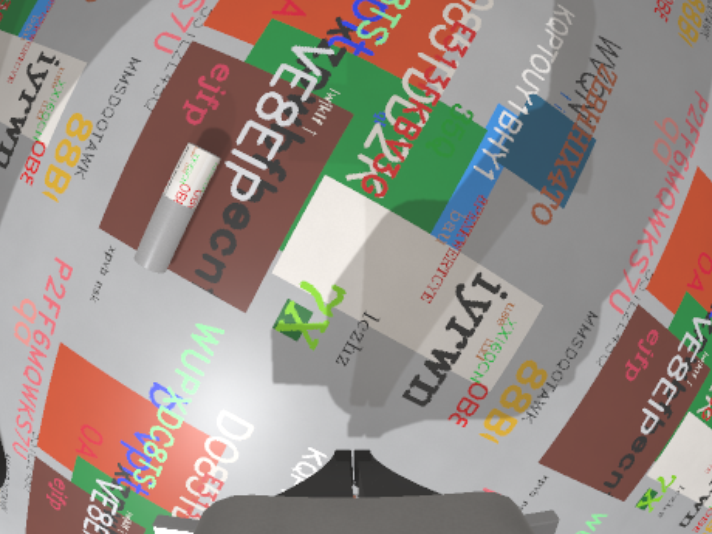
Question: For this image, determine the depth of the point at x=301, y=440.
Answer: 6.7 inches

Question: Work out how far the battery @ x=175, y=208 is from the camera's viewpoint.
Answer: 5.7 inches

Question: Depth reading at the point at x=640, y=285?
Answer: 6.6 inches

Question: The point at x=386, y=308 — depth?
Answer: 6.5 inches

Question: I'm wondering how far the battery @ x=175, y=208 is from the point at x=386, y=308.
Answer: 3.5 inches

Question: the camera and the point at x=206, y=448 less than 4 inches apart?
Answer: No

